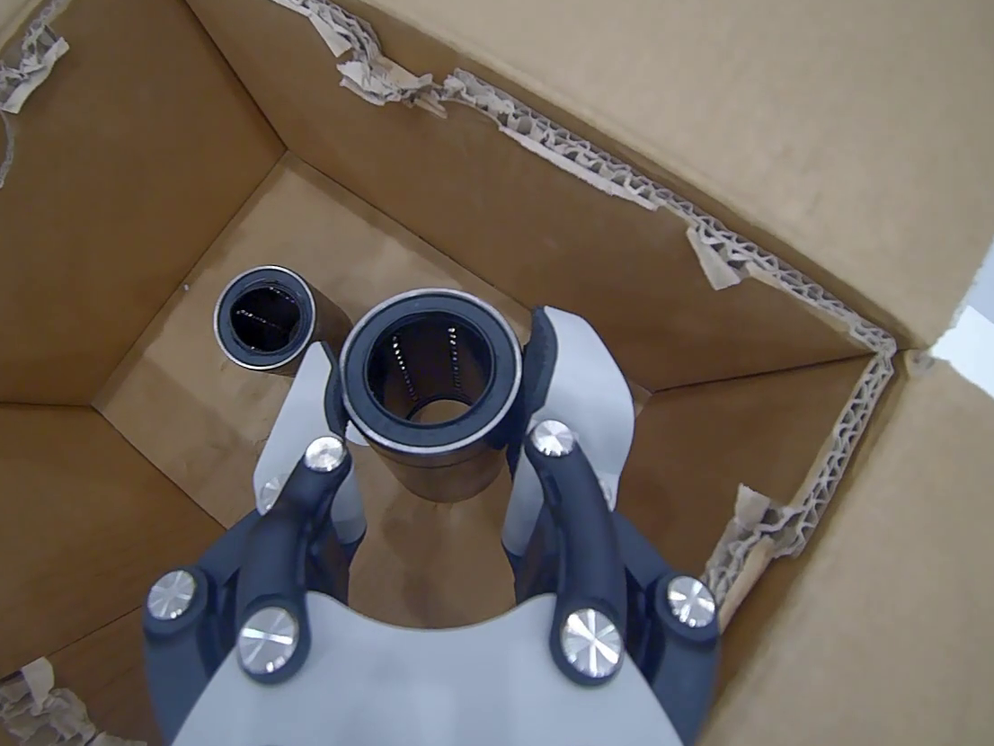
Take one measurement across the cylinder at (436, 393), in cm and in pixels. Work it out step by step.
Real span ≈ 4.6 cm
Opposite edges: (341, 371), (509, 411)
Span in pixels = √((509 − 341)² + (411 − 371)²) = 173 px
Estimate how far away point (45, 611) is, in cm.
13.6
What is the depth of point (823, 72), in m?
0.104
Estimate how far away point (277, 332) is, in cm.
22.8
